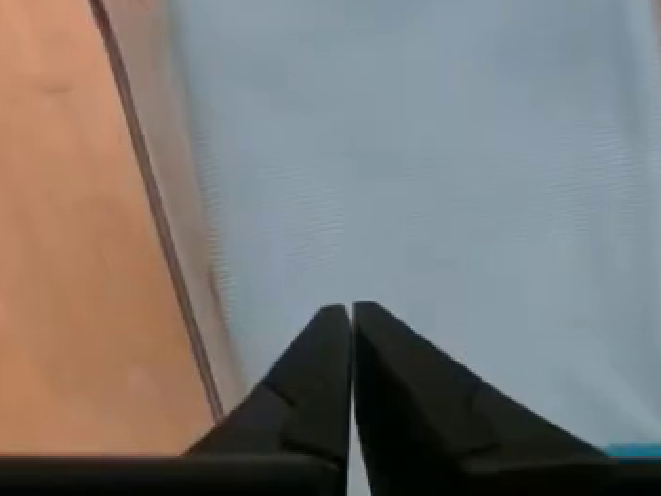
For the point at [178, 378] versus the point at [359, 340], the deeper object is the point at [178, 378].
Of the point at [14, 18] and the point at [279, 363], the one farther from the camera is the point at [14, 18].
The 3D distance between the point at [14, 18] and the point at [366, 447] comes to 17 cm.
